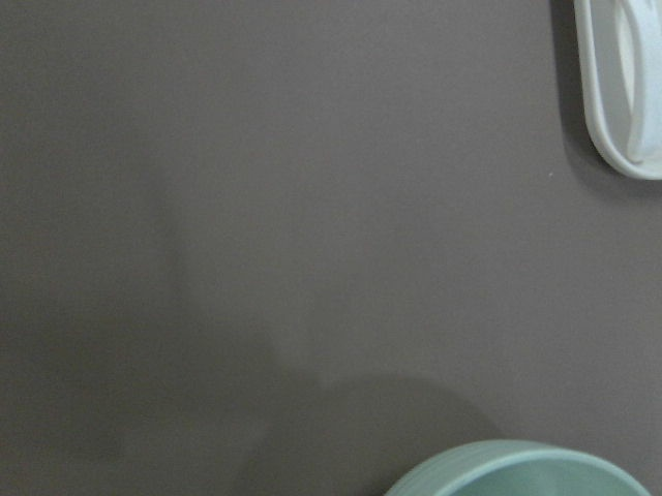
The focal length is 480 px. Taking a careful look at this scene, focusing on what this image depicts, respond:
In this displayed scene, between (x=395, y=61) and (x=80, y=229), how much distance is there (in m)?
0.142

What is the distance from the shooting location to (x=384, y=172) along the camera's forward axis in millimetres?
203

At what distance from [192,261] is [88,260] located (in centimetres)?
3.7

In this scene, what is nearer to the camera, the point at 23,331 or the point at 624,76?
the point at 23,331

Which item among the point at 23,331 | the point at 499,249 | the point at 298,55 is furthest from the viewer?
the point at 499,249

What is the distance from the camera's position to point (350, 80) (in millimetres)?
199

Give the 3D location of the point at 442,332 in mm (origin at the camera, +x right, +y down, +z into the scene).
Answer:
(48, 36, 210)

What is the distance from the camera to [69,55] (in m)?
0.173

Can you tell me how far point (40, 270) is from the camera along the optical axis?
0.562 ft

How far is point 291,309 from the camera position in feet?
0.635

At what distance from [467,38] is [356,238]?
0.102m

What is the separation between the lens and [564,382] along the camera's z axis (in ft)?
0.740

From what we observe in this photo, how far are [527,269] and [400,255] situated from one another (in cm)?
6.2

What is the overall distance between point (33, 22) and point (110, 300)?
0.103m

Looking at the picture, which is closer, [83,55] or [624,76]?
[83,55]

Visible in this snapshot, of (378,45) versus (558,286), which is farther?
(558,286)

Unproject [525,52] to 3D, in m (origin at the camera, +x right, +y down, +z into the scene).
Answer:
(0.089, -0.091, 0.219)

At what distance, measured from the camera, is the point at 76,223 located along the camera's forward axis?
0.571 ft

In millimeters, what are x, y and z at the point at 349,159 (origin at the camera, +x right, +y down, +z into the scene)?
(7, -38, 199)

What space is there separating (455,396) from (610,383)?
8.3 cm

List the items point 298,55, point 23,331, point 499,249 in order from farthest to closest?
point 499,249 > point 298,55 > point 23,331

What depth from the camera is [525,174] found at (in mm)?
219

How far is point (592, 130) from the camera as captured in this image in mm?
226
